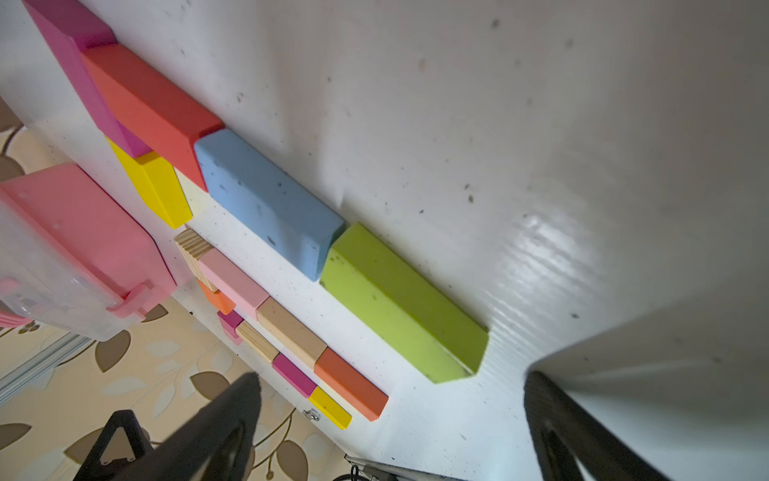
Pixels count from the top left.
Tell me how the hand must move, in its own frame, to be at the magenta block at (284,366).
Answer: Shift 12.7cm left, 18.3cm down and 15.7cm forward.
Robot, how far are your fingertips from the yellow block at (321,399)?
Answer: Approximately 27.3cm.
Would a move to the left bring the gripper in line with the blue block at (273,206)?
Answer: yes
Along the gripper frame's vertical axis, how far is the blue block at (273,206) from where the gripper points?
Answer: Move 5.5cm up.
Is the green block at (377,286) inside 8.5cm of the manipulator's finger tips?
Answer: yes
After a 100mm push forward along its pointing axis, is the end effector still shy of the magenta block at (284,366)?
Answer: yes
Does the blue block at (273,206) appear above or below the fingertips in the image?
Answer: In the image, the blue block at (273,206) is above the fingertips.
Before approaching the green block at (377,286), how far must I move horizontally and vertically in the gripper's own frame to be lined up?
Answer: You'd move 0.5cm left and 3.6cm up.
